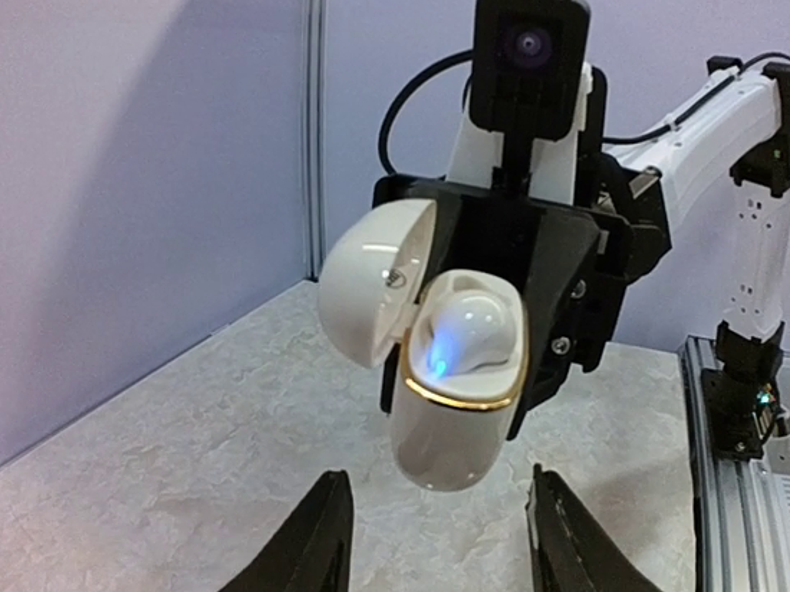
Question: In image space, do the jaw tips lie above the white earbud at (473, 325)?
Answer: no

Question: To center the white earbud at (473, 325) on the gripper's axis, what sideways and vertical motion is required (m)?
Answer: right 0.005 m and up 0.041 m

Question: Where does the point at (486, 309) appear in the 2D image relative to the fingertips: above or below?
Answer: above

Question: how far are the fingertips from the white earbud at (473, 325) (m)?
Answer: 0.041 m

